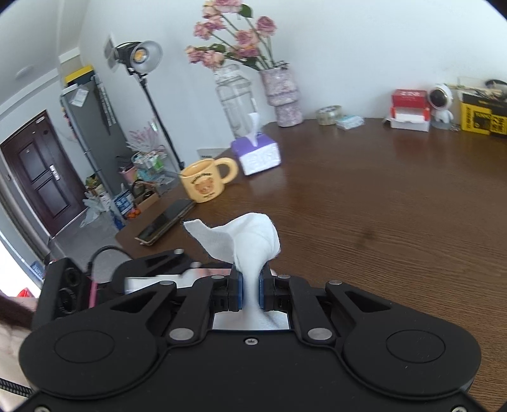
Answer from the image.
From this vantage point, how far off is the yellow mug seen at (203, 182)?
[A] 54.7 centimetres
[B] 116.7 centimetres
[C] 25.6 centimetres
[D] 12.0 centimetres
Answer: [A] 54.7 centimetres
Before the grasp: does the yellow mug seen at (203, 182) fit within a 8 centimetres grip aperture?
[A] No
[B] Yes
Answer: [A] No
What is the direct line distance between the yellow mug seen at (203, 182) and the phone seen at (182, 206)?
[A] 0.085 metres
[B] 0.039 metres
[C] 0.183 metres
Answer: [A] 0.085 metres
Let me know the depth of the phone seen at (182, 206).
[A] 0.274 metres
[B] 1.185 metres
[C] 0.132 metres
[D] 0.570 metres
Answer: [D] 0.570 metres
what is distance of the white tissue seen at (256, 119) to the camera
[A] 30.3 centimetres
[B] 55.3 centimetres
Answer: [B] 55.3 centimetres
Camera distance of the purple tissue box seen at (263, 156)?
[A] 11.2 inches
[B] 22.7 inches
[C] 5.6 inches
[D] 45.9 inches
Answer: [B] 22.7 inches
